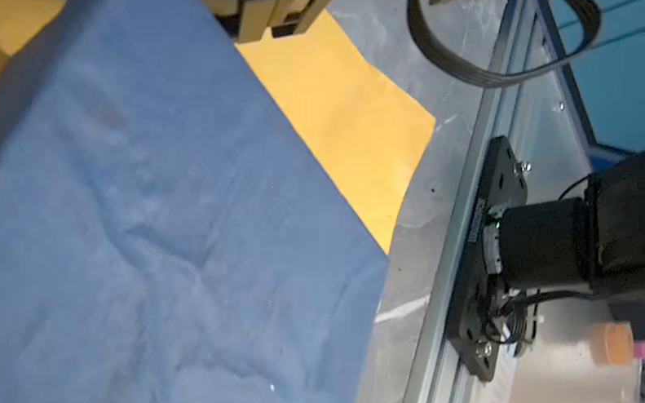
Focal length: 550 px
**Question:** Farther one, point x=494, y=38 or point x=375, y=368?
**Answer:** point x=494, y=38

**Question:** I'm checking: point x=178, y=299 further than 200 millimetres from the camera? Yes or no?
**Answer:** no

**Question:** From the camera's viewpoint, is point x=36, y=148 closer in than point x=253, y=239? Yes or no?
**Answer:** yes

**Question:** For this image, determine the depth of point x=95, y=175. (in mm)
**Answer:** approx. 115 millimetres

